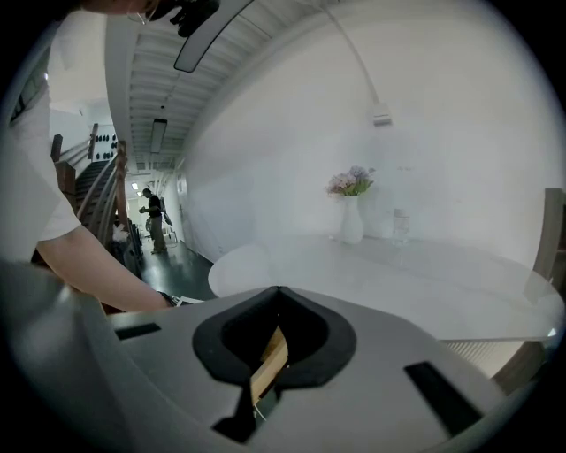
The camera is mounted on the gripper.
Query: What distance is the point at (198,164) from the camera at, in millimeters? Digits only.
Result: 1750
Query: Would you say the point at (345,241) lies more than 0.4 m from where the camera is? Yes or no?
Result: Yes
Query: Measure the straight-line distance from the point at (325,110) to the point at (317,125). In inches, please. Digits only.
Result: 3.9
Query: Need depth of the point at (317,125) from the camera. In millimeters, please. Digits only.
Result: 641
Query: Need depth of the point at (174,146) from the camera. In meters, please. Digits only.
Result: 2.283
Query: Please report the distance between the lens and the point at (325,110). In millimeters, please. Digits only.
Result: 590
